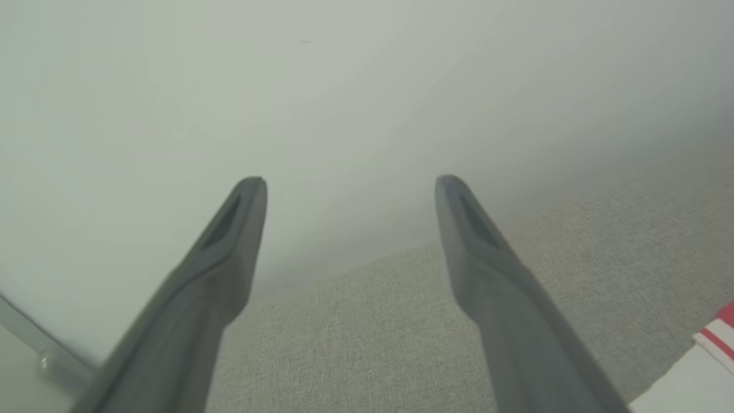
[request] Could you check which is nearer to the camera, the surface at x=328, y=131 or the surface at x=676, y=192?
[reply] the surface at x=676, y=192
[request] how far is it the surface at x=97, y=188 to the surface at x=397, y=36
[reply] ~16.2 inches
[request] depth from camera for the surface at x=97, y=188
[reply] ~20.9 inches
